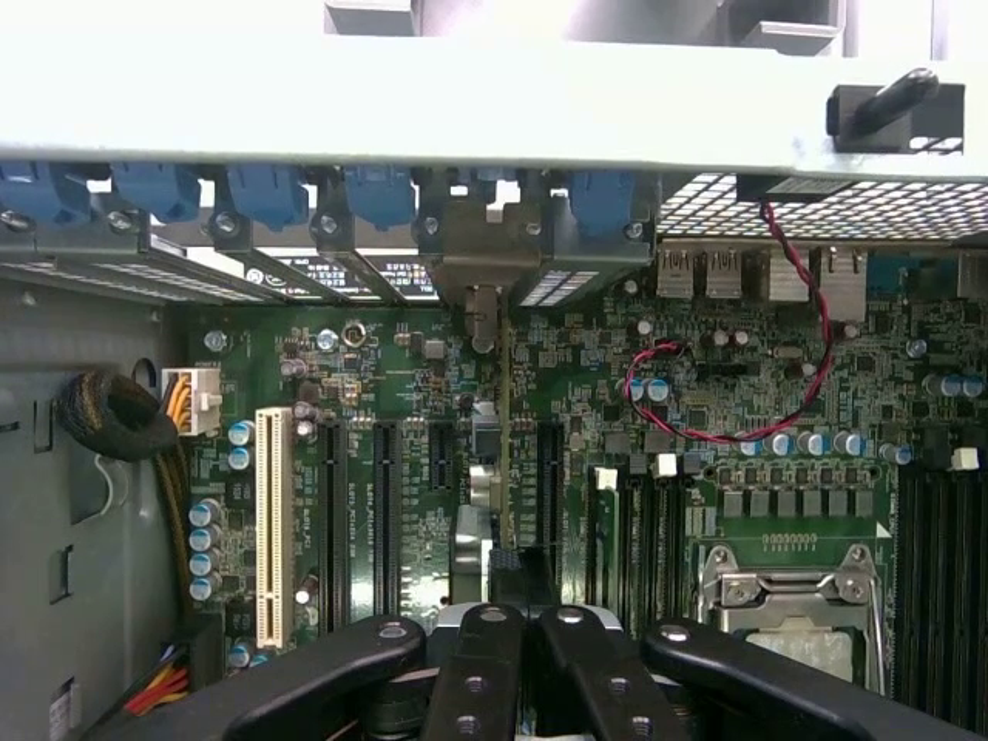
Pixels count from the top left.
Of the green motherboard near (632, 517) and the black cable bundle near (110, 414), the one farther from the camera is the green motherboard.
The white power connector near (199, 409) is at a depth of 8.2 in.
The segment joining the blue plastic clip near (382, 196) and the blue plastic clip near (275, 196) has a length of 0.7 in.
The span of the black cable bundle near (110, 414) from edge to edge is 1.2 in.
